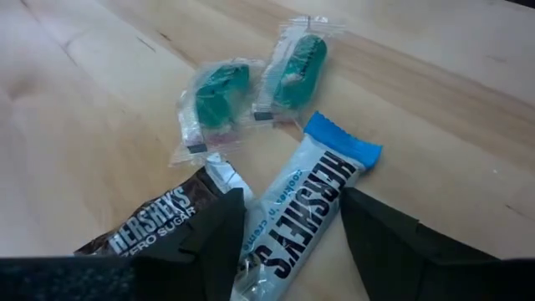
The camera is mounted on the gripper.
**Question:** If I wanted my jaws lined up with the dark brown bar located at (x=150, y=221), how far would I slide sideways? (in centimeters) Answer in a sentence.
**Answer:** The horizontal offset in the image from the tool tip to the dark brown bar located at (x=150, y=221) is 5.6 centimeters left.

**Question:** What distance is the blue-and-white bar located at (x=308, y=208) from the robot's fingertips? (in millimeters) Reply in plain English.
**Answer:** Straight-line range from the fingertips to the blue-and-white bar located at (x=308, y=208): 10 millimeters.

